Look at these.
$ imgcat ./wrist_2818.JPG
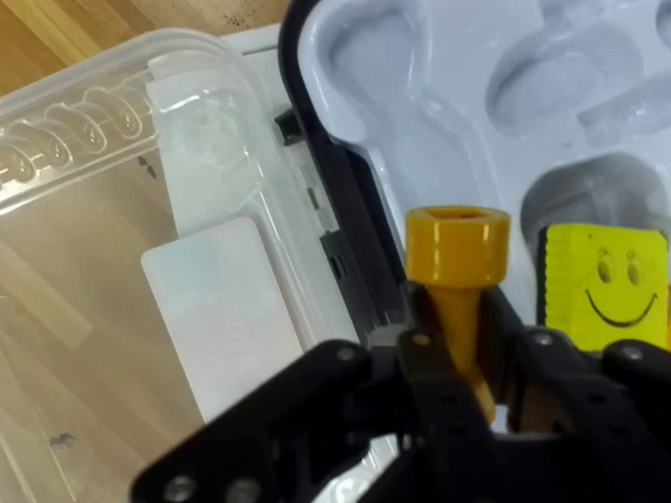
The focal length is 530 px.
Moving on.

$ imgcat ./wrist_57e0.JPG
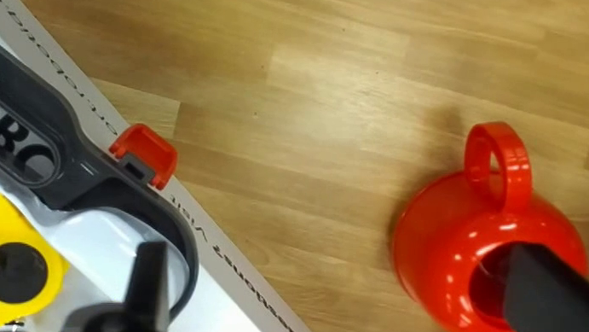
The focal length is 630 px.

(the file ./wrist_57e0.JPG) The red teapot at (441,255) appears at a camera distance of 39.0 cm.
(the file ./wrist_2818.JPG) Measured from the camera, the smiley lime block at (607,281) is 21.0 cm away.
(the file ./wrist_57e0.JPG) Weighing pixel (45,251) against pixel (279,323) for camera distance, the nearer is pixel (45,251).
